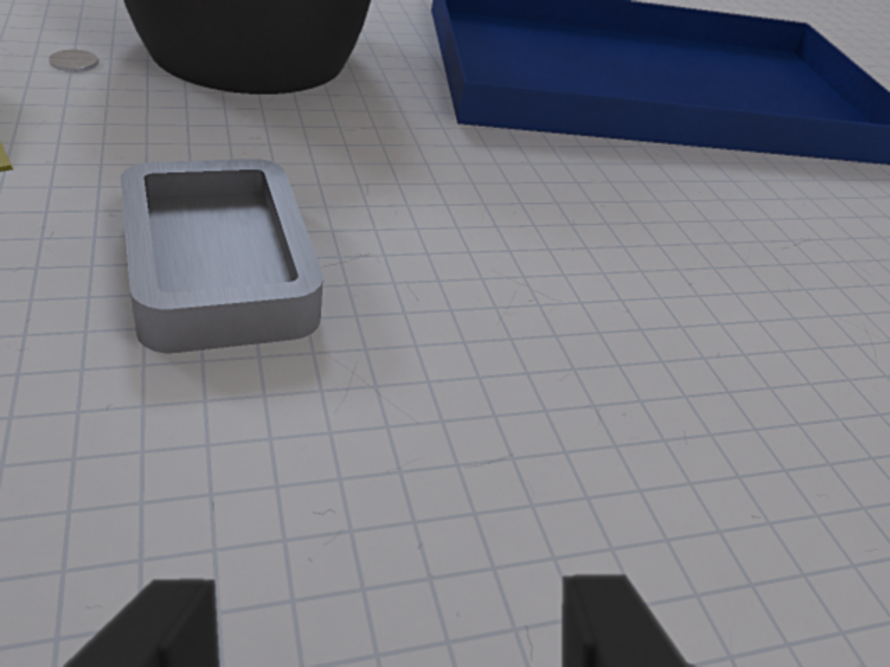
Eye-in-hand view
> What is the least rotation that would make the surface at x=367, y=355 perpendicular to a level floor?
~90 deg
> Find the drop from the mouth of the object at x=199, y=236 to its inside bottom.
~1.0 centimeters
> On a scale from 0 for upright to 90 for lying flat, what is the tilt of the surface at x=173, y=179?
~2 deg
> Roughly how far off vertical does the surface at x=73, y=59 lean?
~90 deg
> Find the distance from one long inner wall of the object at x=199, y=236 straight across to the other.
~4.5 centimeters
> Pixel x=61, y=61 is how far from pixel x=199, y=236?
~17.6 centimeters
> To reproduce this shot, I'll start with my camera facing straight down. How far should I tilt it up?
~50 deg
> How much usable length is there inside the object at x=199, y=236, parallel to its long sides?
~7.4 centimeters
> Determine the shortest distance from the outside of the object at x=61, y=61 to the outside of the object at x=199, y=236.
~12.7 centimeters
